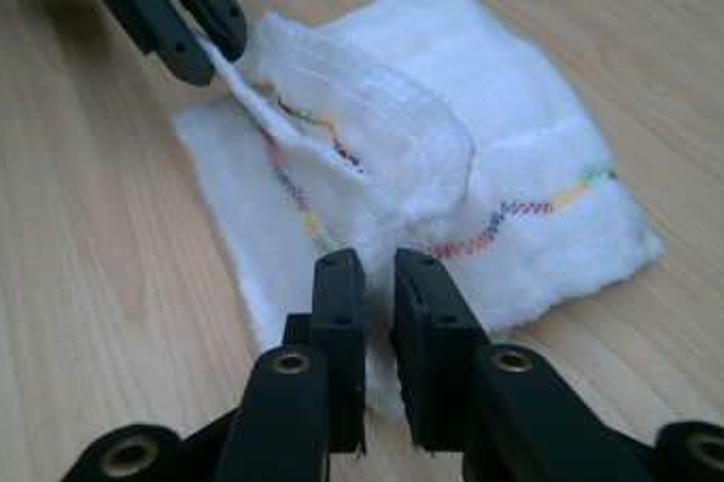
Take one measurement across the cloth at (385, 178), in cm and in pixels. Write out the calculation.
True size: about 12.9 cm
Edges: (236, 268), (560, 73)
Size in pixels = sqrt((560 - 236)^2 + (268 - 73)^2) = 378 px
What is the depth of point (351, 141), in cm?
12.4
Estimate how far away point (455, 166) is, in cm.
9.8
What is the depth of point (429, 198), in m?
0.099
